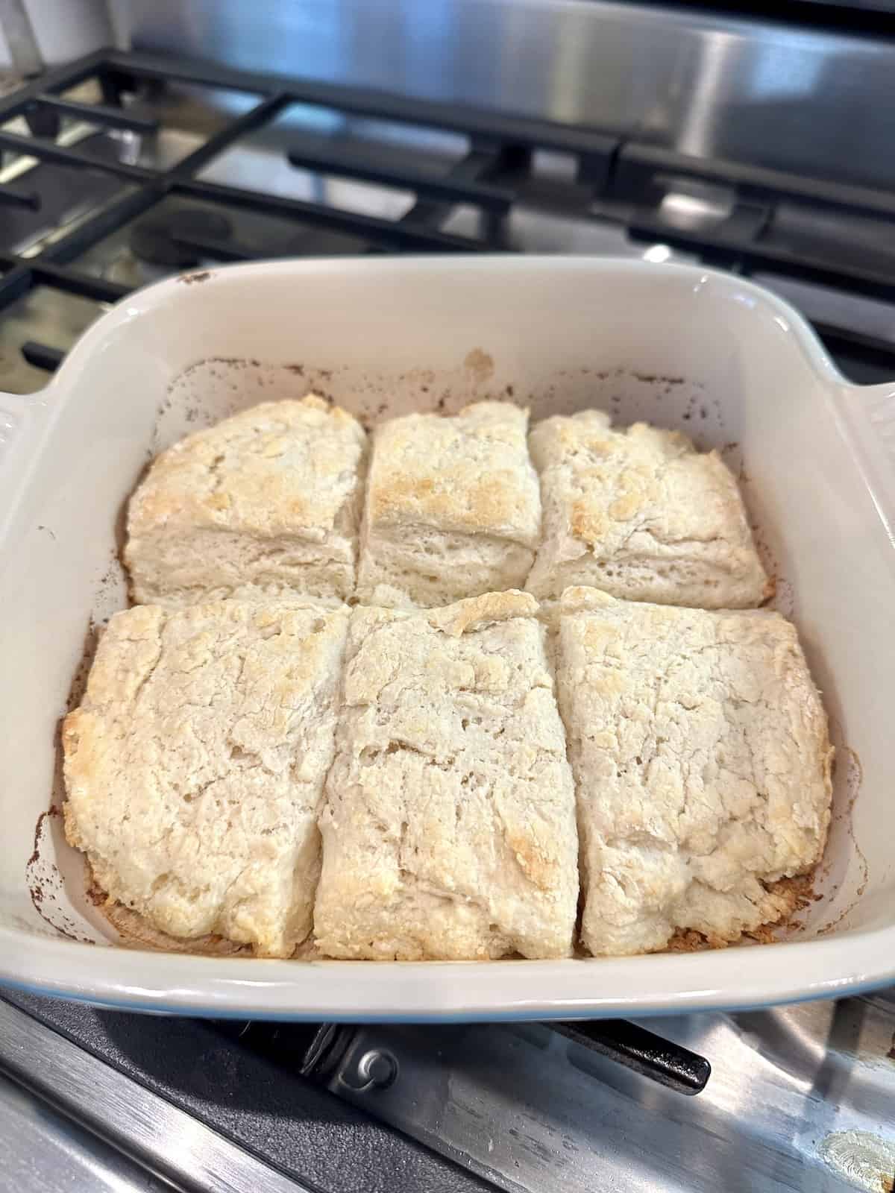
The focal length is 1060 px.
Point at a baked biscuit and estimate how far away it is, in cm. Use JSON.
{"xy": [447, 792], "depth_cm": 26.9}
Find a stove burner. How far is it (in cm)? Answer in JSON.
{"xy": [178, 236], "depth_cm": 43.0}
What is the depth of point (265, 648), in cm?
29.8
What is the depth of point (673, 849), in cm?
27.1
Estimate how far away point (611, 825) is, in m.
0.270
